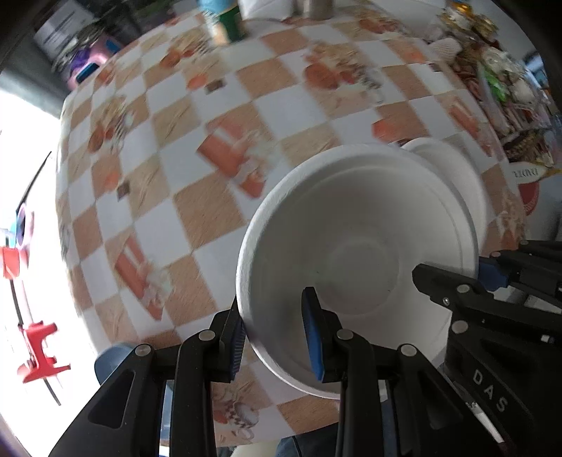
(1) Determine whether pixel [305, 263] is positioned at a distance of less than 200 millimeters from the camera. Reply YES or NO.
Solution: YES.
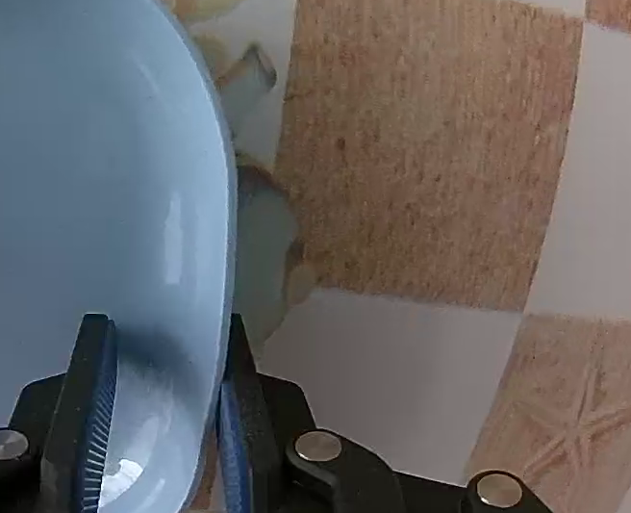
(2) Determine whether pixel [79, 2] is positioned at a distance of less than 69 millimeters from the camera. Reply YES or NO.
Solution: NO.
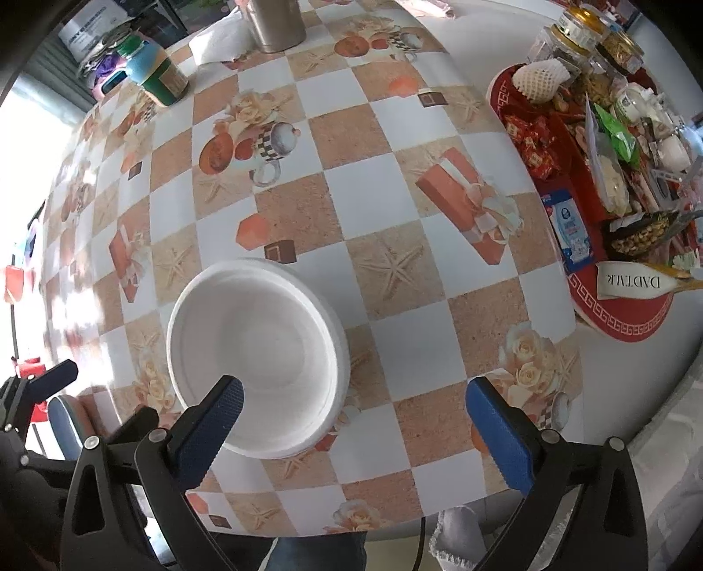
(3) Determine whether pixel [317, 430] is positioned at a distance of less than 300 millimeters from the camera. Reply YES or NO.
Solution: YES.
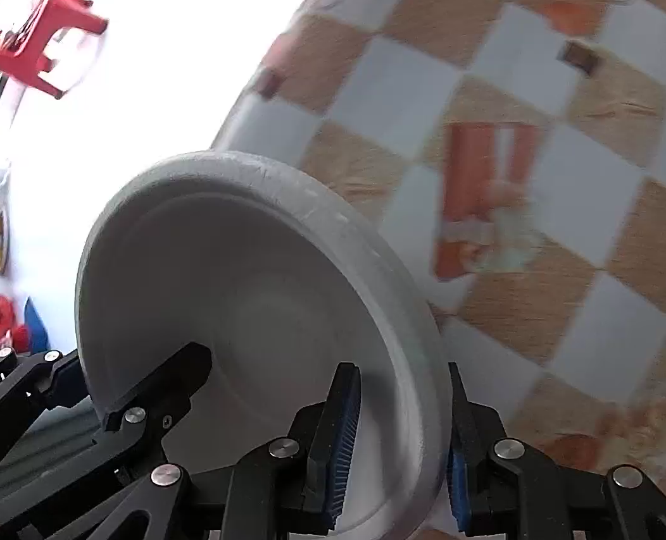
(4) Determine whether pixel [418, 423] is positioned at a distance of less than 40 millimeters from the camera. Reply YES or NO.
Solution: NO.
